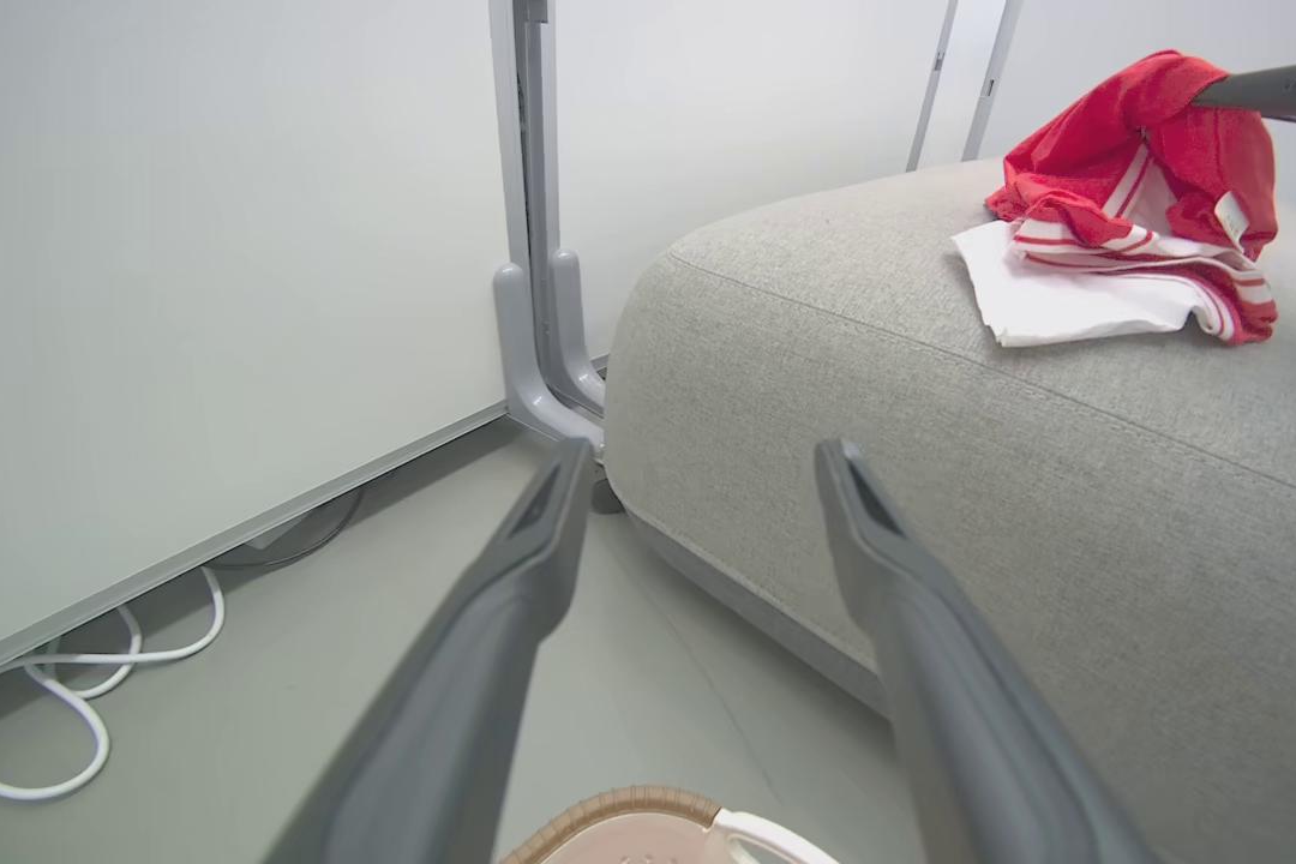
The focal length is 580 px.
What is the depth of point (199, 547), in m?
0.474
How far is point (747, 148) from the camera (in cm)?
88.2
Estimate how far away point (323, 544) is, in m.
0.584
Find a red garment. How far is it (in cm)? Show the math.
Position in the image: (1137, 193)
Endpoints: (1040, 129), (1276, 225)
Apparent size = √((1276 − 1040)² + (225 − 129)²) = 255 px
True size ≈ 15.5 cm
Depth = focal length × true size / apparent size = 580 × 15.5 / 255 = 35.3 cm
